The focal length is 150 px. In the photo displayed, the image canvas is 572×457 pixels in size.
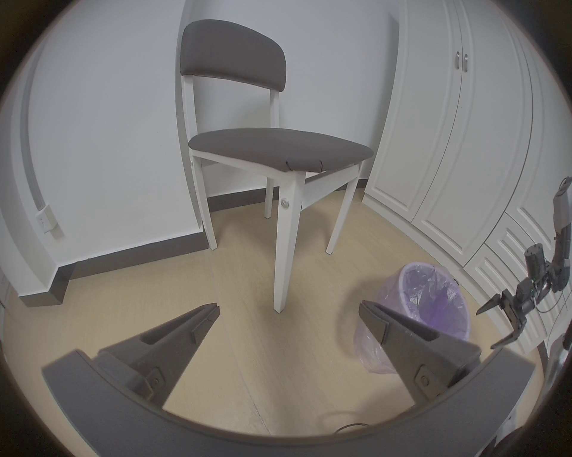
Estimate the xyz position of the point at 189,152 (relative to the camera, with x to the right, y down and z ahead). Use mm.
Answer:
(-264, -213, 354)

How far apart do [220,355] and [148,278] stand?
0.402 metres

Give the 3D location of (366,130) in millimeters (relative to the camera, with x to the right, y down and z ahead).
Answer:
(610, -749, 955)

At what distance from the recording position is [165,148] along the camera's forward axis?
33.9cm

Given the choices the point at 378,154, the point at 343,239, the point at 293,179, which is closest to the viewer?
the point at 293,179

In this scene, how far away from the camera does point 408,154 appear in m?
0.677

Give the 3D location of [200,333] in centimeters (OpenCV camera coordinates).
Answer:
(-4.8, 5.9, 7.0)

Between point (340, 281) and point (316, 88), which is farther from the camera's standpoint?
point (316, 88)

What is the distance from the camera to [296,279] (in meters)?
0.536

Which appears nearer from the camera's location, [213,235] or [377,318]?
[377,318]

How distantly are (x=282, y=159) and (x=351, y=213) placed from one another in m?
0.898

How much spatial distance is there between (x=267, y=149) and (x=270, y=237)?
0.539 metres

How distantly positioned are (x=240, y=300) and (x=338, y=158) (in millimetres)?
465

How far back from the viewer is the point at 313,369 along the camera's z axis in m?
0.311

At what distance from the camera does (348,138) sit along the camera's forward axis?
94.0 centimetres

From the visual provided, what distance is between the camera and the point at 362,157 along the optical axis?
300 millimetres

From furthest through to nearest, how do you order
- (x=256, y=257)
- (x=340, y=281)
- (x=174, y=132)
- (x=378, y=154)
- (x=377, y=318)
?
(x=378, y=154) > (x=256, y=257) > (x=340, y=281) > (x=174, y=132) > (x=377, y=318)

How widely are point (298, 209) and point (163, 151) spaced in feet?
1.422

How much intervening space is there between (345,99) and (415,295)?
3.521ft

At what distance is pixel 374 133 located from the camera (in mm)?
1006

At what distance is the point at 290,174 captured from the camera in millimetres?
181

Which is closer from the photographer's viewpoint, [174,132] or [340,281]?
[174,132]

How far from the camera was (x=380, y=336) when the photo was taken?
0.204 ft
